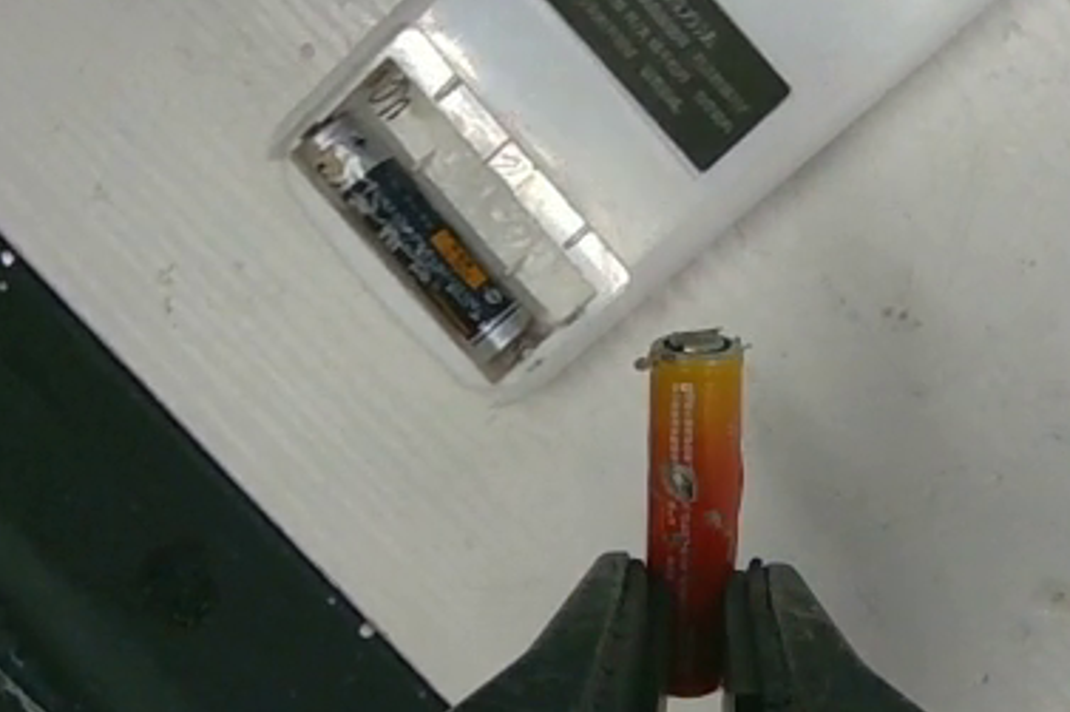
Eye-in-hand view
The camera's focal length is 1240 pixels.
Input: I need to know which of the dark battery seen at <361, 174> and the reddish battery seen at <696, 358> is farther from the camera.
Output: the dark battery
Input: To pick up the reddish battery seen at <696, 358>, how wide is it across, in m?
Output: about 0.010m
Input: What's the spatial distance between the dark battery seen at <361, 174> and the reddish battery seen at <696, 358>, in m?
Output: about 0.075m
